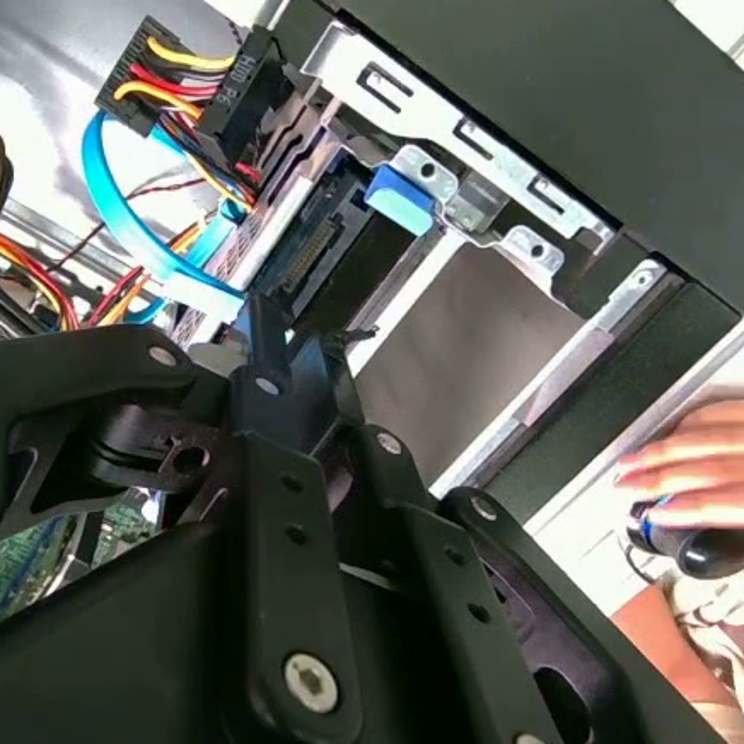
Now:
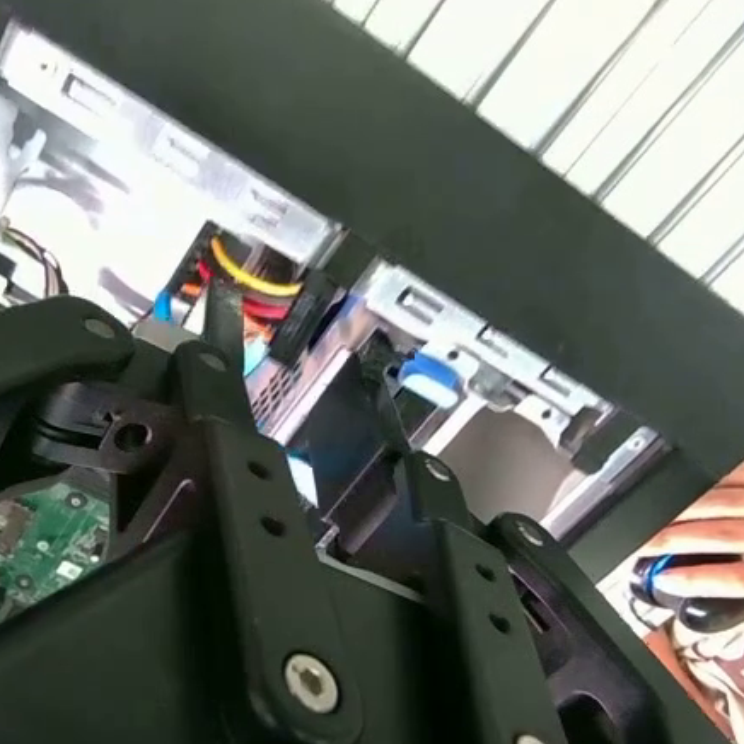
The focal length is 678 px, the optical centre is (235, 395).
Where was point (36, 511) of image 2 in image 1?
out of view
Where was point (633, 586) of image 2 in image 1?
[631, 531]
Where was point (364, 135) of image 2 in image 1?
out of view
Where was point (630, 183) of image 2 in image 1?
hidden
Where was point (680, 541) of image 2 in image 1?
[678, 481]
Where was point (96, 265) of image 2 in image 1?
[53, 162]
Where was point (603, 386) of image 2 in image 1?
[603, 196]
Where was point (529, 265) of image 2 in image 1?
[516, 27]
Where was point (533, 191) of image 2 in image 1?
out of view
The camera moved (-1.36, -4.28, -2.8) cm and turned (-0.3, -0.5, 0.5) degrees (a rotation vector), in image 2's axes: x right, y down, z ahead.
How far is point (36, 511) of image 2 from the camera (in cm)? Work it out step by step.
In image 1: out of view, so can't triangulate
Depth by eye ≈ 39.0 cm
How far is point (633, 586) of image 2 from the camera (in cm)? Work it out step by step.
In image 1: (631, 531)
Lens distortion: small
With the camera's turn undone = (631, 531) rotated by (0.3, 0.5, -0.5) degrees = (640, 525)
Shift in y = 525 - 586 = -61 px
Pixels from centre = 525 - 395 = 130 px
Depth = (focal length * move down - pixels from centre * move ahead) / shift = (678 * (-4.28) - 130 * (-2.8)) / (-61) = (-2901.84 - (-364)) / (-61) = -2537.84 / (-61) = 41.6 cm
